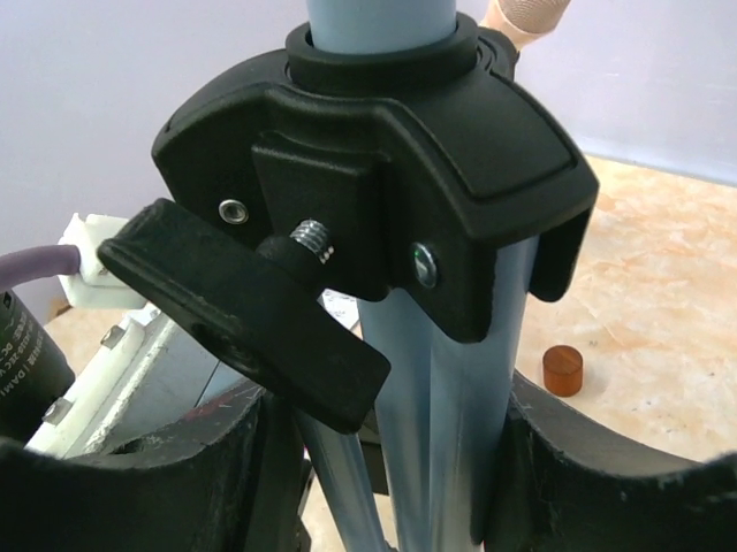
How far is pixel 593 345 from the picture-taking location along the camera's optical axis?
402mm

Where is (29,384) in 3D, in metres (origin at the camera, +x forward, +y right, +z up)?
(0.174, -0.114, -0.037)

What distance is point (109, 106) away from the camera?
25.88 inches

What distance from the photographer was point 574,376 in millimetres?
360

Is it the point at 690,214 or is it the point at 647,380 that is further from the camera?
the point at 690,214

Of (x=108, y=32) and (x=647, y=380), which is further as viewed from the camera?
(x=108, y=32)

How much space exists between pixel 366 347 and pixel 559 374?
328 millimetres

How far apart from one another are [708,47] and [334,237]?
0.569 m

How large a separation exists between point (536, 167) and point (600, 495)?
37 mm

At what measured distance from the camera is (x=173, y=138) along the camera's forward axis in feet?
0.246

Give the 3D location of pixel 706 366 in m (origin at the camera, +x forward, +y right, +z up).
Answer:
(0.360, 0.258, -0.069)

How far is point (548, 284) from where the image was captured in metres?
0.071

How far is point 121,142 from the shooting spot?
0.682 meters

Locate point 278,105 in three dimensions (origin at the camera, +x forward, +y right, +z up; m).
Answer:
(0.068, -0.012, 0.023)

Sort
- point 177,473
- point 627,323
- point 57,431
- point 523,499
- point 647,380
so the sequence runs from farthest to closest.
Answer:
1. point 627,323
2. point 647,380
3. point 57,431
4. point 523,499
5. point 177,473

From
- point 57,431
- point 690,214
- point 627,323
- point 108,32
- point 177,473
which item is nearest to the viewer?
point 177,473

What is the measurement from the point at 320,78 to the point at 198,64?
0.734 meters

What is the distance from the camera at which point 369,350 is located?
7.2cm

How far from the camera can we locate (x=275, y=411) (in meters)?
0.096

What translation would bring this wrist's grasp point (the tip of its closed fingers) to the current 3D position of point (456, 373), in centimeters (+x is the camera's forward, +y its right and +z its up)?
(-7.0, 0.7, 0.6)

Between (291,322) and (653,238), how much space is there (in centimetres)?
50.3

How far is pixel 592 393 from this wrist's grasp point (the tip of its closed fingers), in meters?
0.285

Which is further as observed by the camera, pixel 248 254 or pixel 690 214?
pixel 690 214

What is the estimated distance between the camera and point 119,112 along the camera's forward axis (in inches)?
26.30

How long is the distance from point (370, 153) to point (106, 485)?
4.6cm

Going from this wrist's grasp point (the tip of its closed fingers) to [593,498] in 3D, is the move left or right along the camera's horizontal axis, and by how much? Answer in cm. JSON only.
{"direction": "right", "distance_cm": 1.7}

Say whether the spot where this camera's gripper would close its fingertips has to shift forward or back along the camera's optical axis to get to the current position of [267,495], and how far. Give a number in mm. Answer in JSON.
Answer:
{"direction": "back", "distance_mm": 60}
